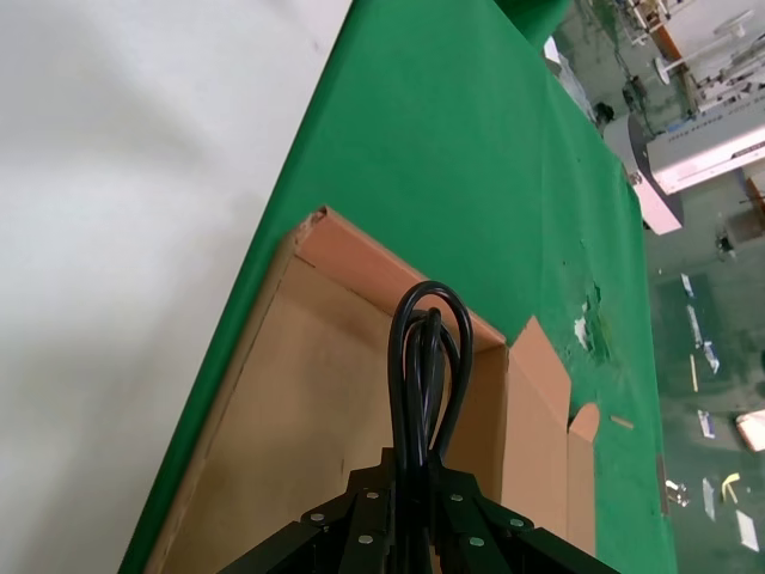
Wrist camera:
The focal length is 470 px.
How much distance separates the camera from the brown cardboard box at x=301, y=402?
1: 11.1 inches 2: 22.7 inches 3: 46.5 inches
1
